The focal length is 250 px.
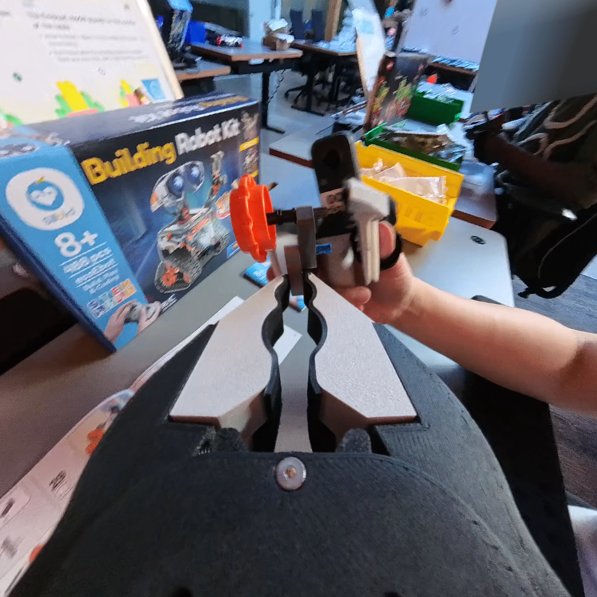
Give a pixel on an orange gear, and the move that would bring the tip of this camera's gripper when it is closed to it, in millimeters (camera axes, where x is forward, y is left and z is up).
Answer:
(250, 218), offset (-48, 20, 19)

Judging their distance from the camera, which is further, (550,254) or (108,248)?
(550,254)

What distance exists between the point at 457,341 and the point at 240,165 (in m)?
0.369

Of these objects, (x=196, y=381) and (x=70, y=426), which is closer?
(x=196, y=381)

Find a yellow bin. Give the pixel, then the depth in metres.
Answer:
(416, 197), 0.498 metres

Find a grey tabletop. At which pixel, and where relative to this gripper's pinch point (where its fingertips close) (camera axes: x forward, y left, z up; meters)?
(452, 255), offset (0.404, -0.343, 0.081)

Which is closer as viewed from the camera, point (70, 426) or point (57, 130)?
point (57, 130)

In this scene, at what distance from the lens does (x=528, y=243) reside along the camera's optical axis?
0.923 metres

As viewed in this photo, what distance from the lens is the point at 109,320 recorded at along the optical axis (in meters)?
0.284

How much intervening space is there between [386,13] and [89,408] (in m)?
7.062

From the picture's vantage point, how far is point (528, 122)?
3.050ft

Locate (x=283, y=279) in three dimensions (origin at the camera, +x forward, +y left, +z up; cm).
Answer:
(12.5, 0.8, 1.0)

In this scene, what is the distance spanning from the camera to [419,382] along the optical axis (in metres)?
0.073

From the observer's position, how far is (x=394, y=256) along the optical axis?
0.183m

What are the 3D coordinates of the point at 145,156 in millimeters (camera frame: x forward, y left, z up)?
(239, 146, 136)

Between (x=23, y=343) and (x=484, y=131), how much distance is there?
1241mm

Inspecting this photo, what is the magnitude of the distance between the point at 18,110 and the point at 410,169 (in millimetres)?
705

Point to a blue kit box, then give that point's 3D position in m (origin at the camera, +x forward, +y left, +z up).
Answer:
(129, 206), at (0.247, 0.166, 0.090)

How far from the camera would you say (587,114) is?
74.1cm

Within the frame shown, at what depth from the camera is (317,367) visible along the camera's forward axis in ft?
0.254

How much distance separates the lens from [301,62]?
12.593 feet
